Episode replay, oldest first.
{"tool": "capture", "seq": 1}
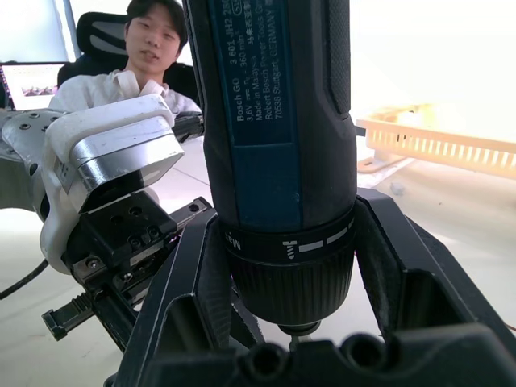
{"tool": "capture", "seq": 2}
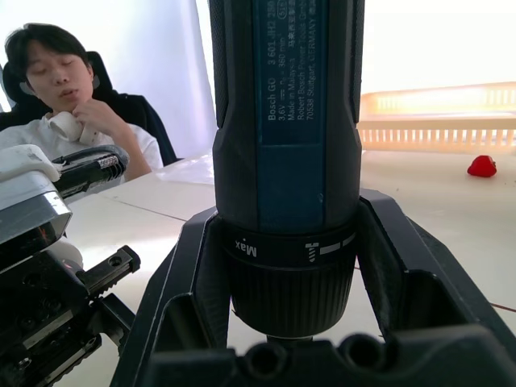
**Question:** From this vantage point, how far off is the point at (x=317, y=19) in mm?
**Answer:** 62 mm.

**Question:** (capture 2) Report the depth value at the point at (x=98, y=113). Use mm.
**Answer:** Around 903 mm.

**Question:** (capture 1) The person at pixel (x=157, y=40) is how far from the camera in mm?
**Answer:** About 943 mm.

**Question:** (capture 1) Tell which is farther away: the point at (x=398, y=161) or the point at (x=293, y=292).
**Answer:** My answer is the point at (x=398, y=161).

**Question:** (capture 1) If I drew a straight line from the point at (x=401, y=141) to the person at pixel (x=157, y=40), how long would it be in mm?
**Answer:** Roughly 802 mm.

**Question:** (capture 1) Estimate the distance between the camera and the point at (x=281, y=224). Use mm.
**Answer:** That's 73 mm.

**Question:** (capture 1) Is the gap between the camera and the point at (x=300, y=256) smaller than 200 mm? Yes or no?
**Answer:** yes

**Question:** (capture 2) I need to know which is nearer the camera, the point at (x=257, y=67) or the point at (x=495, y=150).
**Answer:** It looks like the point at (x=257, y=67) is nearer.

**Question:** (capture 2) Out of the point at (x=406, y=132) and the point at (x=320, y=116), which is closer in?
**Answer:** Going with the point at (x=320, y=116).

